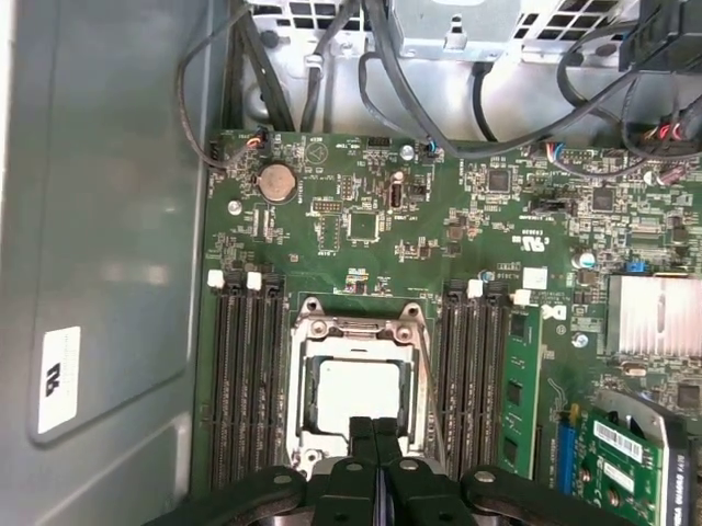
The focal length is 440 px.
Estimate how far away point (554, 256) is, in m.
0.239
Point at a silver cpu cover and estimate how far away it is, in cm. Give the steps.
Pixel: (354, 366)
Opposite edges: (289, 385), (427, 393)
Apparent size = √((427 − 289)² + (393 − 385)²) = 138 px
Physical size ≈ 7.6 cm
Distance from the camera = focal length × physical size ÷ apparent size = 440 × 7.6 ÷ 138 = 24.2 cm
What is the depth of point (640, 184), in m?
0.239
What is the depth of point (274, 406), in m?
0.238
